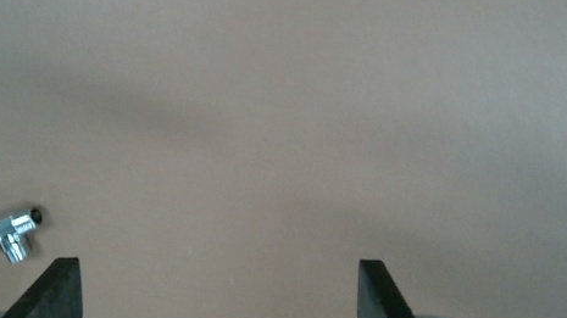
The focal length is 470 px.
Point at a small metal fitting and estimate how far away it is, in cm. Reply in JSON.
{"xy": [5, 235], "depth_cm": 37.6}
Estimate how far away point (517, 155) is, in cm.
35.6
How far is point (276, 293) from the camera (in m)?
0.39
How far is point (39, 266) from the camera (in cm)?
39.7
